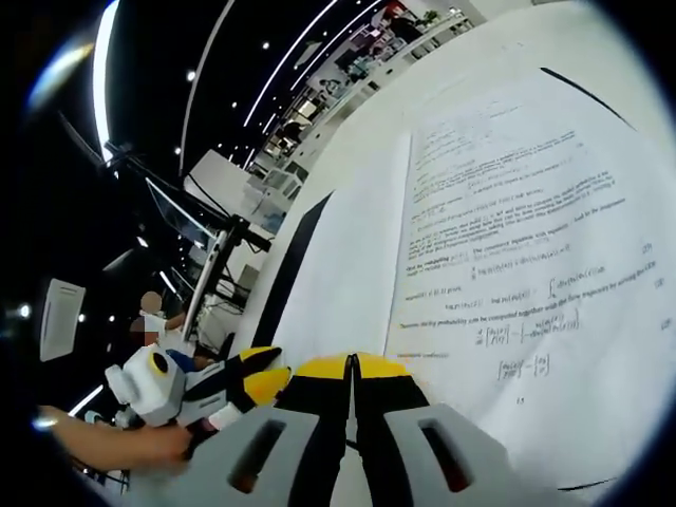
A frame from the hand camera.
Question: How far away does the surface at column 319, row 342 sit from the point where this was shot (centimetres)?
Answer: Maybe 16.9 centimetres.

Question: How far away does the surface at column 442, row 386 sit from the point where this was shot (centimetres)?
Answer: Maybe 7.7 centimetres.

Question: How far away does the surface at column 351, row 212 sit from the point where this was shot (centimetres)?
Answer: Maybe 25.6 centimetres.

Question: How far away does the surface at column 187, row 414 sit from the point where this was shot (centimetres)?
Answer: Maybe 13.1 centimetres.

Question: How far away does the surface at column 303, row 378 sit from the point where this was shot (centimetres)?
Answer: Maybe 7.8 centimetres.

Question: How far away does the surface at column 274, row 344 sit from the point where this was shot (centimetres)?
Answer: Maybe 24.5 centimetres.

